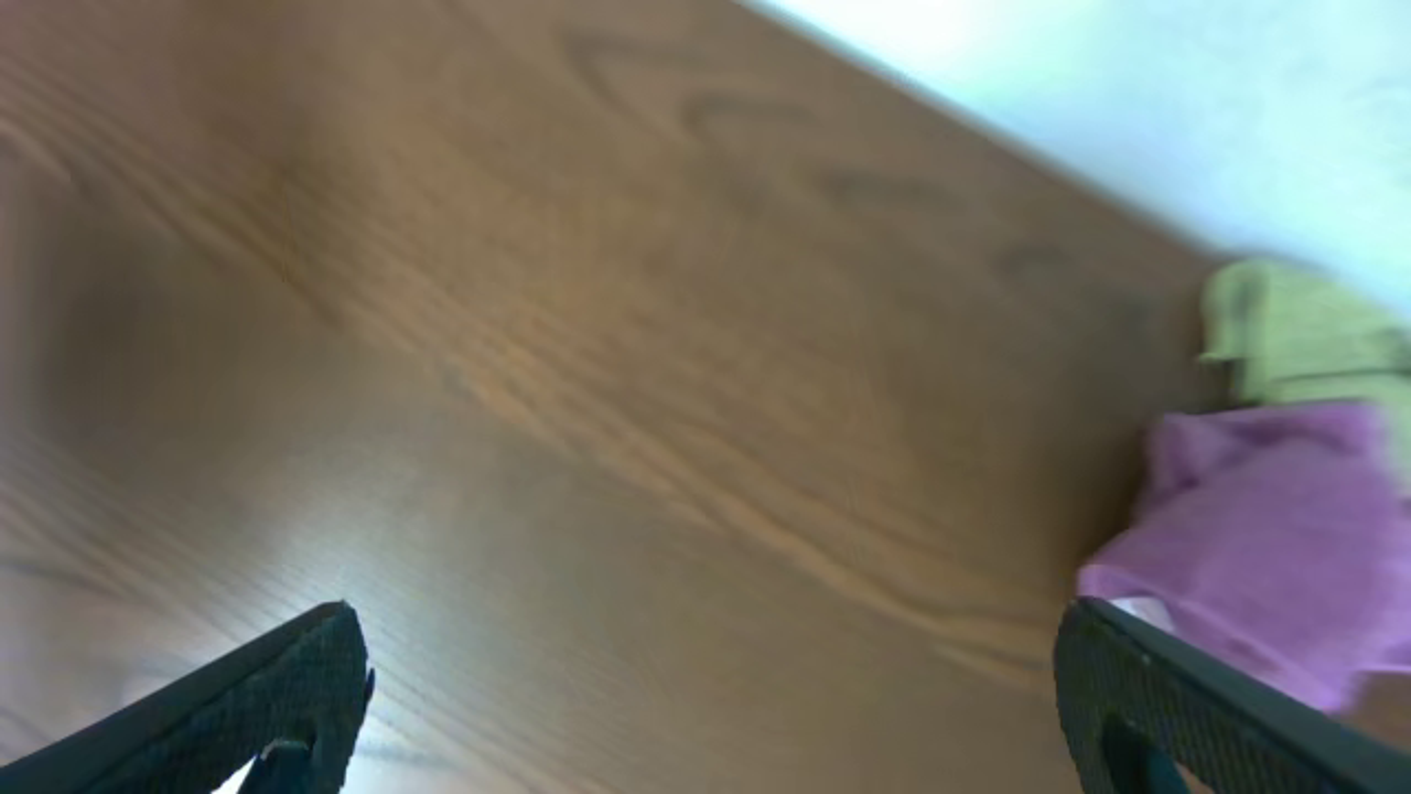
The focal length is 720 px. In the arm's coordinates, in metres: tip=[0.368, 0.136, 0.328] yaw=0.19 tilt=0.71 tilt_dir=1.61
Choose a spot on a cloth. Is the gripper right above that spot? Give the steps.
Cloth: pixel (1266, 541)
Where the gripper would land: (625, 606)
Gap right in the image ≈ 0.358 m
Gap up in the image ≈ 0.039 m
Image right, in the arm's axes = (cos(yaw), sin(yaw)) = (cos(0.19), sin(0.19)) = (0.982, 0.189)
Image up, in the arm's axes = (-sin(yaw), cos(yaw)) = (-0.189, 0.982)
Move = gap right × image right + gap up × image up = 0.358 × (0.982, 0.189) + 0.039 × (-0.189, 0.982) = (0.344, 0.106) m
Goal = tip + move = (0.368, 0.136) + (0.344, 0.106) = (0.712, 0.242) m
Distance to move = √(0.344² + 0.106²) = 0.360 m
Lined up (within 0.02 m)? 0.360 ≥ 0.02, so no
